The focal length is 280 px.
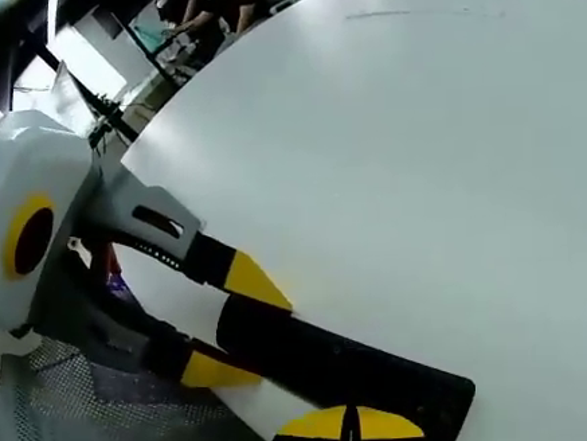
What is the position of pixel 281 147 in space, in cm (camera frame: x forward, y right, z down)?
(26.8, -1.3, -7.1)

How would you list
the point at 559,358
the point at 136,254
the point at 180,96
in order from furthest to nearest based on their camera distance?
1. the point at 180,96
2. the point at 136,254
3. the point at 559,358

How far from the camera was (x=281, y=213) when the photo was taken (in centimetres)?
21.7

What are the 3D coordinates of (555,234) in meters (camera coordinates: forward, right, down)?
(0.108, 0.144, 0.001)

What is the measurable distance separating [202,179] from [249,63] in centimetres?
33.6

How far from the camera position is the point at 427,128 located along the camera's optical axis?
0.640 ft

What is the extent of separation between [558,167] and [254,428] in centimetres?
26.1

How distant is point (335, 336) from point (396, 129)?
0.539ft

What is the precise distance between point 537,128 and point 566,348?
16.2 centimetres

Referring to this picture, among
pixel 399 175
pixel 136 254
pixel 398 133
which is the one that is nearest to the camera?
pixel 399 175

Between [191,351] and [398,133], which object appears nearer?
[191,351]

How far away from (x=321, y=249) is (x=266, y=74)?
1.164 feet

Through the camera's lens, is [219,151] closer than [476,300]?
No

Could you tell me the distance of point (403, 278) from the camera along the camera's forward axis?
143 mm

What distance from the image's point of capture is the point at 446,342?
0.373 feet

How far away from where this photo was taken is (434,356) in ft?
0.37

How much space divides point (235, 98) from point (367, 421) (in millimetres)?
444

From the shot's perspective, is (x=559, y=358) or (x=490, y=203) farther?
(x=490, y=203)

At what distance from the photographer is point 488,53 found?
22.1 centimetres

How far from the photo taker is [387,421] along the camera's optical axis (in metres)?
0.07

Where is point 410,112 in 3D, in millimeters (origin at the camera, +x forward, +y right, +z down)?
(214, 93, -95)

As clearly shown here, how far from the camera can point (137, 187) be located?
0.12 m

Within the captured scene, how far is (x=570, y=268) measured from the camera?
9.5cm
